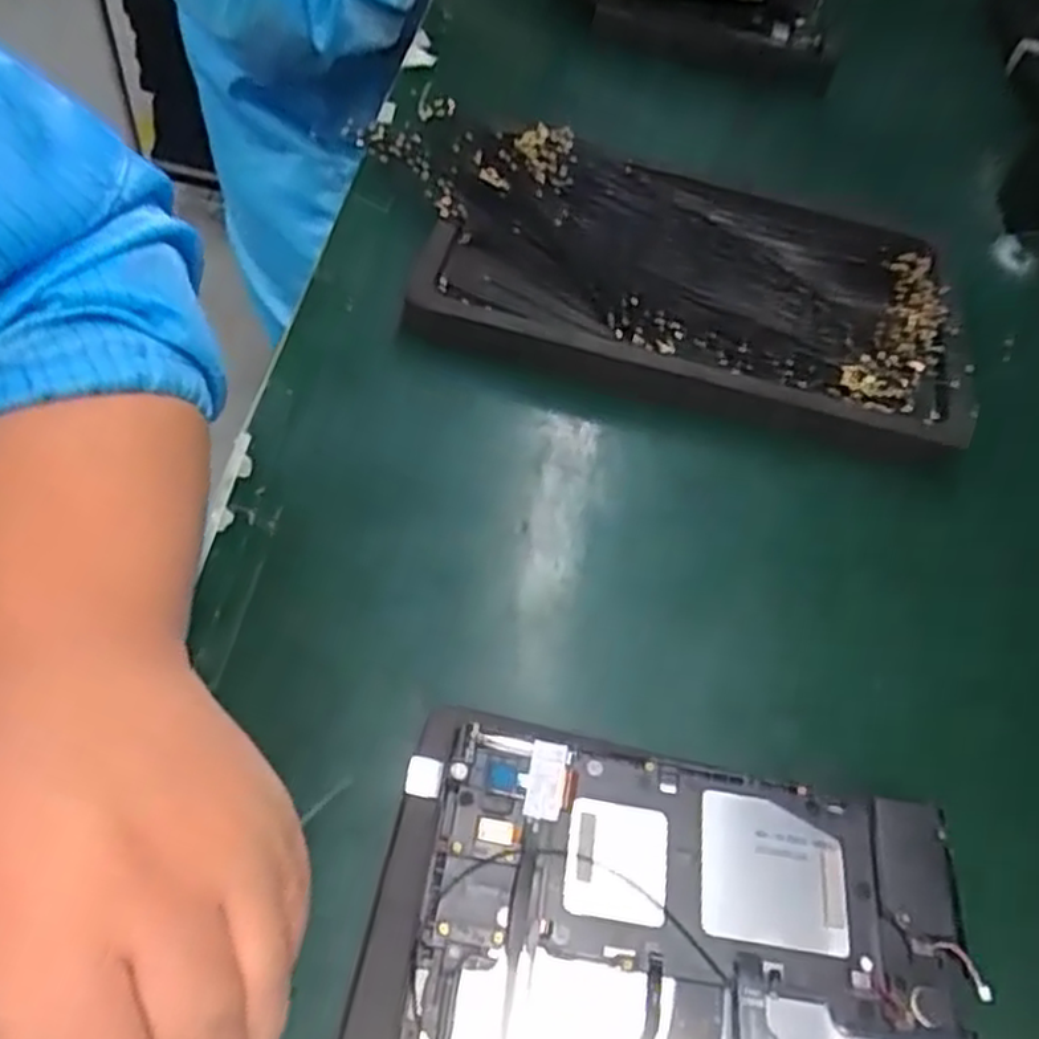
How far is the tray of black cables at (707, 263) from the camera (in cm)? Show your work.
Edge pixels: (371, 152), (954, 304)
Actual size ~ 28.0 cm
Apparent size = sqrt((954 - 371)**2 + (304 - 152)**2) = 602 px
Focal length ~ 930 px
Distance from the camera = focal length * actual size / apparent size = 930 * 28.0 / 602 = 43.3 cm
